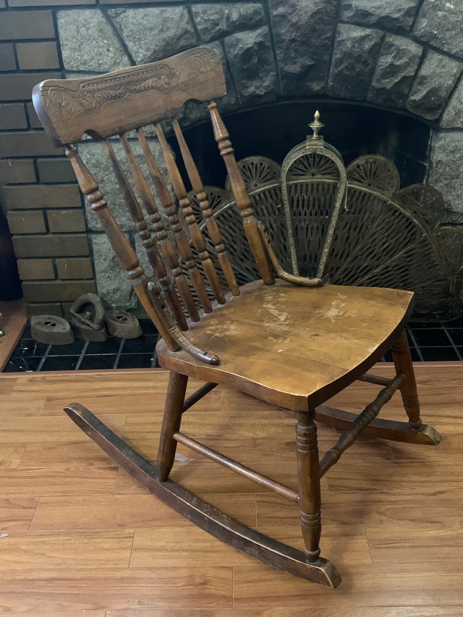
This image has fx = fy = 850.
Input: Compute the depth of point (71, 114) in camera coordinates. Answer in centimetres. Leave out the unit.
Output: 157
Input: What depth would a depth sensor at the camera report for the fireplace opening? Answer in centimetres. Leave out the unit.
Output: 238
Input: What's the depth of the gray stone block near (109, 180) in this frame? Answer in centimetres. Leave out the unit.
Output: 221
Input: How long would a straight line from the gray stone block near (109, 180) to the tan brick near (51, 245) be? Answer in centimetres. Leave out the unit.
Output: 26
Input: How do point (209, 171) and point (31, 415) compare, which is closer to the camera?
Output: point (31, 415)
Input: How far from the camera would you say the tan brick near (51, 245) is? Answer in centimetres. Leave out the unit.
Output: 231
Input: distance camera point (356, 174)
Answer in centimetres. Leave out the unit.
Output: 213
